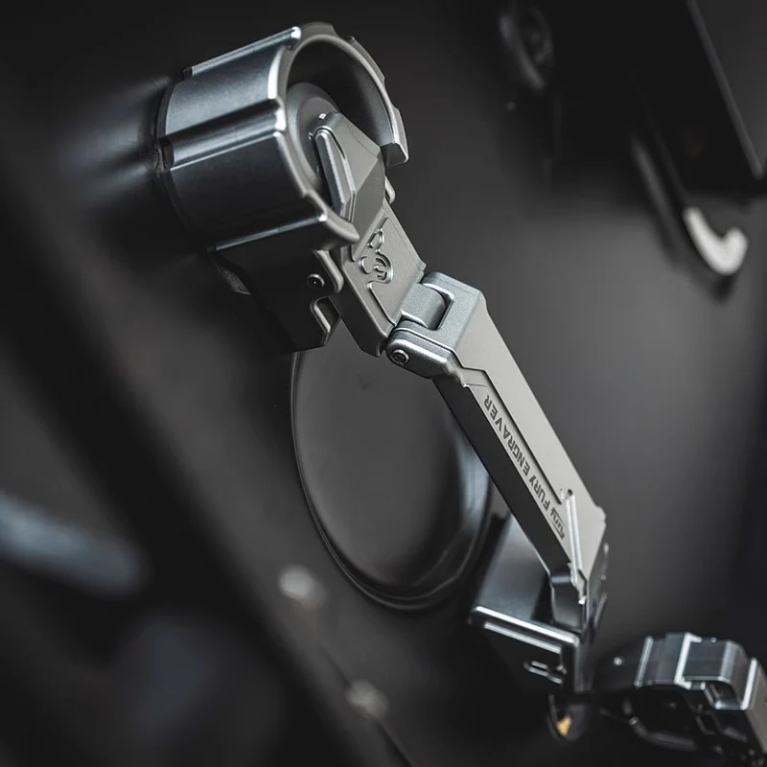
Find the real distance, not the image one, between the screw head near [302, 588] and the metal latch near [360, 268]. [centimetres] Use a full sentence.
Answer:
The direct distance between the screw head near [302, 588] and the metal latch near [360, 268] works out to 6.9 cm.
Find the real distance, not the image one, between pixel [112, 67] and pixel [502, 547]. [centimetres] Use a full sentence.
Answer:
The direct distance between pixel [112, 67] and pixel [502, 547] works out to 16.3 cm.
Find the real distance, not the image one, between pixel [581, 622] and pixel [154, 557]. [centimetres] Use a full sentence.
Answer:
The direct distance between pixel [581, 622] and pixel [154, 557] works out to 12.6 cm.
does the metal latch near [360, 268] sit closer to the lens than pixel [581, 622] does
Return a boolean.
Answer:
true
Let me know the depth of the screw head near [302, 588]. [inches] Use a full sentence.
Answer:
The depth of the screw head near [302, 588] is 12.2 in.
